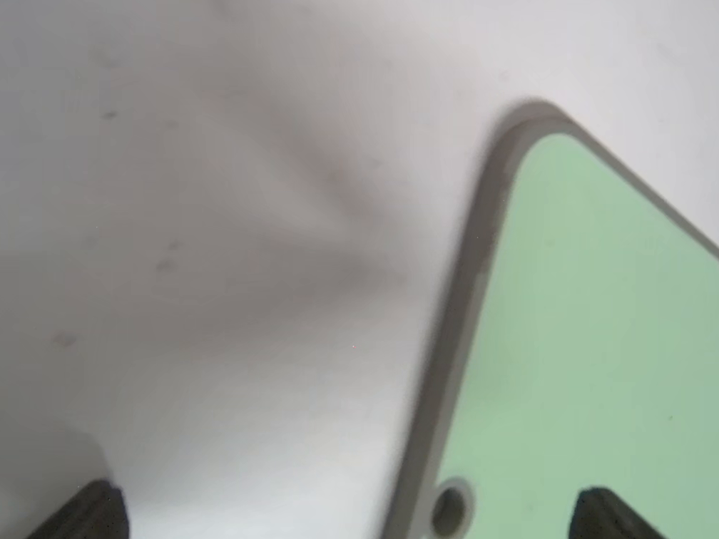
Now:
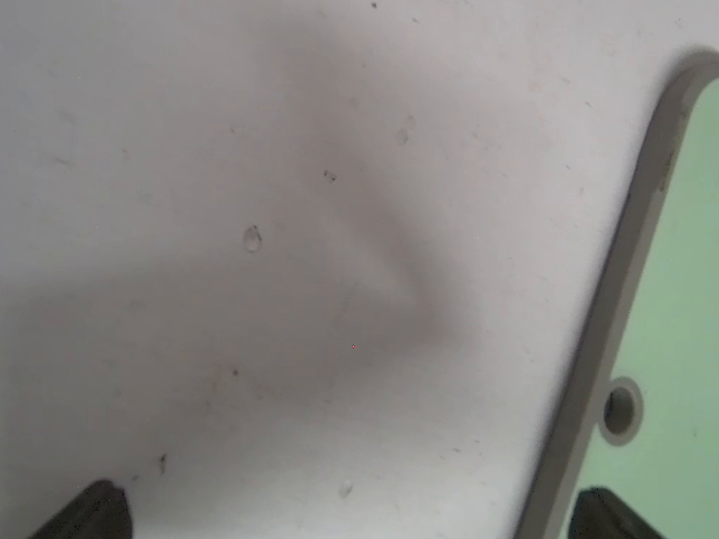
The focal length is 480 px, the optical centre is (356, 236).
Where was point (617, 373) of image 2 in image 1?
[447, 471]
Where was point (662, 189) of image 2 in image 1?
[485, 269]
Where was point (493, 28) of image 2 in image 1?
[272, 121]
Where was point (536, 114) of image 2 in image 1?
[335, 212]
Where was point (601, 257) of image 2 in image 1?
[424, 352]
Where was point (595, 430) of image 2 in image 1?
out of view
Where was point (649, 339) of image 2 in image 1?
[478, 429]
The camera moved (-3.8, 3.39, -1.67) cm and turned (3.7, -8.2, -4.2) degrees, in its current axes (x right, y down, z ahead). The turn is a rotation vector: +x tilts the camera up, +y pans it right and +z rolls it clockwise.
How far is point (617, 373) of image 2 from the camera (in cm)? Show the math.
Match in image 1: (447, 471)
Lens distortion: small, but non-square pixels can throw off triangulation
Depth ≈ 13.7 cm
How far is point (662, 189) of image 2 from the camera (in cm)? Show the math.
Match in image 1: (485, 269)
Lens distortion: small
Corrected for the turn = (485, 269) rotated by (-3.7, 8.2, 4.2) degrees = (559, 315)
Shift in y = 315 − 189 = 126 px
Pixels from centre = 315 − 236 = 79 px
Depth = (focal length × move down − pixels from centre × move ahead) ÷ shift = (480 × 3.39 − 79 × (-1.67)) ÷ 126 = (1627.2 − (-131.93)) ÷ 126 = 1759.13 ÷ 126 = 14.0 cm
